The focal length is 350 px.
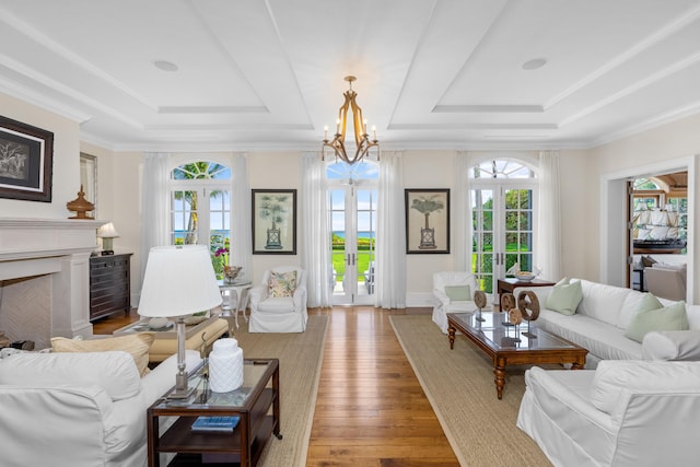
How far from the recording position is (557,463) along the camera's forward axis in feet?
7.14

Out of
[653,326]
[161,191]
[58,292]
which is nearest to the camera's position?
[653,326]

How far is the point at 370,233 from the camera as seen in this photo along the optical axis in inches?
259

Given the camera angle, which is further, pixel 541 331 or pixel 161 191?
pixel 161 191

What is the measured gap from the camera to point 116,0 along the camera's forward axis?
2.52 metres

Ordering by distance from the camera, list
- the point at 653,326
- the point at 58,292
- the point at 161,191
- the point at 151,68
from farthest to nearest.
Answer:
the point at 161,191 > the point at 58,292 > the point at 151,68 > the point at 653,326

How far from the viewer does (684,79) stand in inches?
145

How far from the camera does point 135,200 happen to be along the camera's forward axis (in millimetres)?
6379

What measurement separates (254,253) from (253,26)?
428 cm

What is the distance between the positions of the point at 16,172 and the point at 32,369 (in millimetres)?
3284

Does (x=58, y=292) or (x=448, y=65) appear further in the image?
(x=58, y=292)

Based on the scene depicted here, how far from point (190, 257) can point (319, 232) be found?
4464mm

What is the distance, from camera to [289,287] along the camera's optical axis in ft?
17.7

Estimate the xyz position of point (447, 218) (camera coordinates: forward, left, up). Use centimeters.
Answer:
(639, -181, 28)

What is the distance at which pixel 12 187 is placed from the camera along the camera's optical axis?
3.83 meters

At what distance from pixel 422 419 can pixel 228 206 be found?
515 centimetres

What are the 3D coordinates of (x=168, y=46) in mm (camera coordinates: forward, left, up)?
(3203, 1674, 1729)

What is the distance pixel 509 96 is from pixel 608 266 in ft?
12.1

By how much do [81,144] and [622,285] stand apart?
9.47 meters

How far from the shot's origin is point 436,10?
2.61 meters

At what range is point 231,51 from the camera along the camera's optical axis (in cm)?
317

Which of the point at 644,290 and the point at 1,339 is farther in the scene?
the point at 644,290

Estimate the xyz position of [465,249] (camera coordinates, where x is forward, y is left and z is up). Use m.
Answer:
(6.32, -2.11, -0.30)
